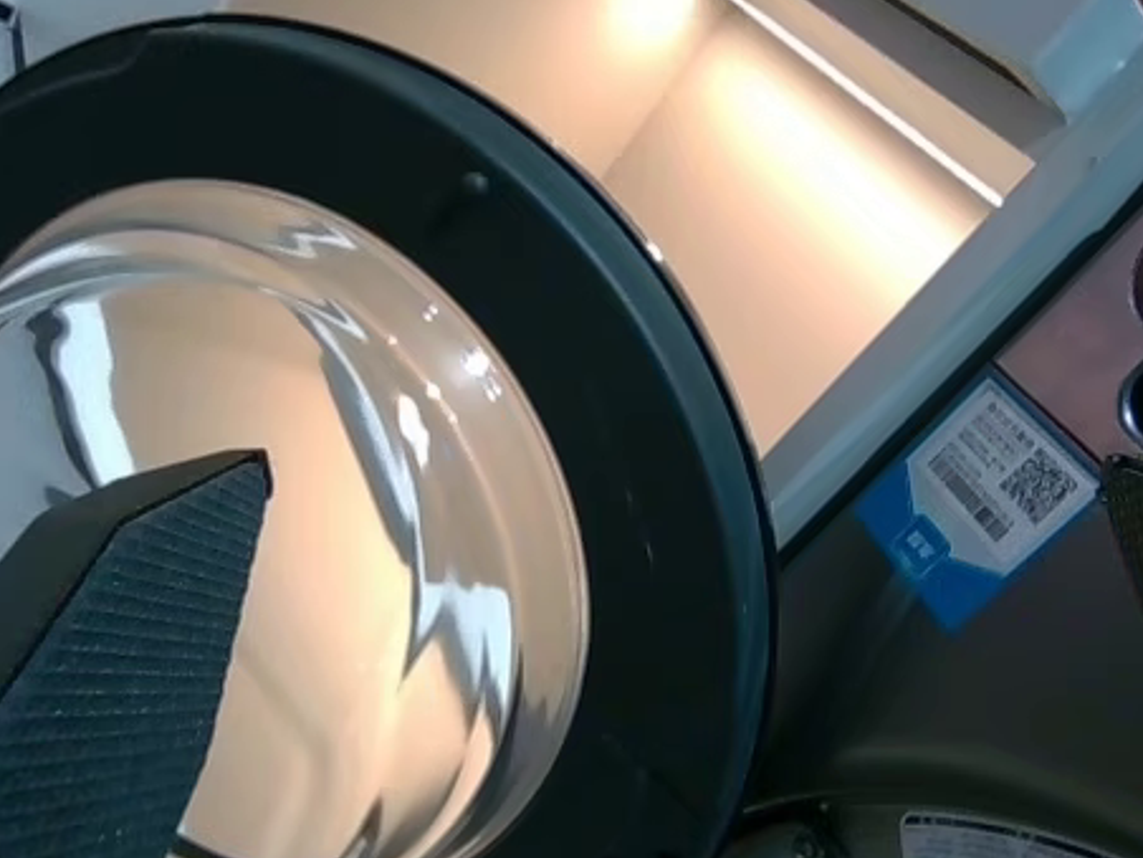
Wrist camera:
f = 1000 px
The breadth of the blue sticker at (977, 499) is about 3 in.
